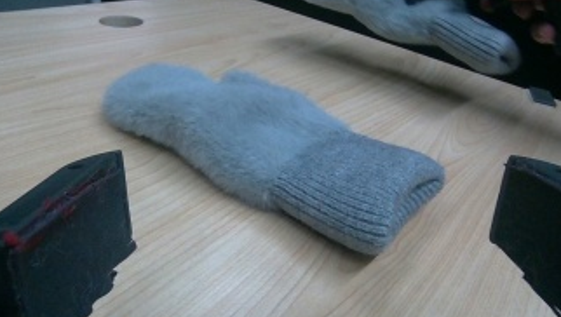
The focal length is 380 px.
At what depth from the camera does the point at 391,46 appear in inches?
19.74

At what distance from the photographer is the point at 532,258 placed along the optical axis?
0.083 m

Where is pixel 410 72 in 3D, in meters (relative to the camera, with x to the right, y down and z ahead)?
(0.145, -0.096, 0.423)

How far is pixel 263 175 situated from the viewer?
19.8 centimetres

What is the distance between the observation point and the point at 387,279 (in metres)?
0.176

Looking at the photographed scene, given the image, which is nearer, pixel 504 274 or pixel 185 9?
pixel 504 274

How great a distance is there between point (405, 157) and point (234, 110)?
0.329 ft

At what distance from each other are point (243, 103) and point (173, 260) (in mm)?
103

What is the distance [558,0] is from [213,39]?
323mm

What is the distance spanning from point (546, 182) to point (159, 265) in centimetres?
14.6

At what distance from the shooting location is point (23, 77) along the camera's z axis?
29.9cm

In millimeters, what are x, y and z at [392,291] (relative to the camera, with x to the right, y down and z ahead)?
(50, 60, 171)

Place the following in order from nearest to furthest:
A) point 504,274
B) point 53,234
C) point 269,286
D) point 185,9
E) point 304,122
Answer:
1. point 53,234
2. point 269,286
3. point 504,274
4. point 304,122
5. point 185,9

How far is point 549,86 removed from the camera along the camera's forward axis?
43.0 centimetres

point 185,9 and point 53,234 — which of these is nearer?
point 53,234

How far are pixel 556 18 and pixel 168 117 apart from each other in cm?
29.9

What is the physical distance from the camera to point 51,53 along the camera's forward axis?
34.5cm

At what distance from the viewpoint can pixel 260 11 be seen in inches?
22.34

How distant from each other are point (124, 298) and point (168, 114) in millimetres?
112

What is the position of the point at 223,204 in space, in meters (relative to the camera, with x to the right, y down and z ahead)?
(-0.031, 0.025, 0.205)

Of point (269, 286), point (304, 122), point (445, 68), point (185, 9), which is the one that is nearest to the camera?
point (269, 286)

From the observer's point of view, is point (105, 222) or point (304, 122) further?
point (304, 122)

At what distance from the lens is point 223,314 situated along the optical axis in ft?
0.495
